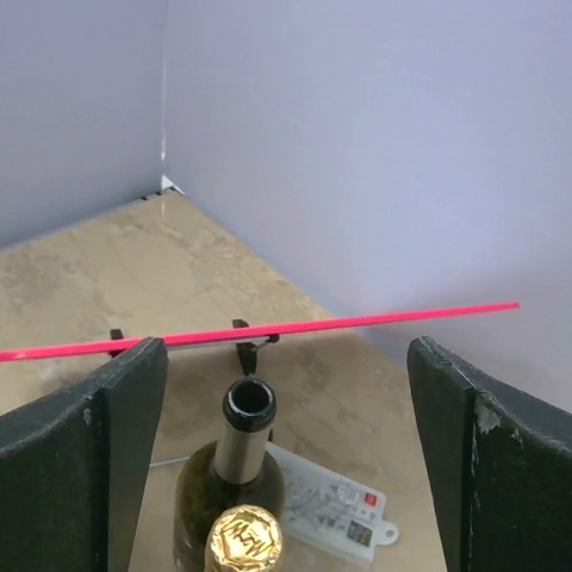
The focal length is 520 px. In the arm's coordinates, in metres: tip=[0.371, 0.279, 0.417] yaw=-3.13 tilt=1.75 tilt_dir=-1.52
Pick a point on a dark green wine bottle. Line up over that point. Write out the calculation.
Dark green wine bottle: pixel (232, 476)
Where the gripper would land: below the image
Error right in the image ≈ -0.004 m
Error up in the image ≈ 0.055 m
Image right, in the arm's axes = (cos(yaw), sin(yaw)) = (cos(-3.13), sin(-3.13)) = (-1.000, -0.012)
Image up, in the arm's axes = (-sin(yaw), cos(yaw)) = (0.012, -1.000)
Move = error right × image right + error up × image up = -0.004 × (-1.000, -0.012) + 0.055 × (0.012, -1.000) = (0.005, -0.055) m
Goal = tip + move = (0.371, 0.279) + (0.005, -0.055) = (0.376, 0.224) m
Length of the move = √(0.005² + (-0.055)²) = 0.055 m
Lined up before moving (within 0.02 m)? 0.055 ≥ 0.02, so no
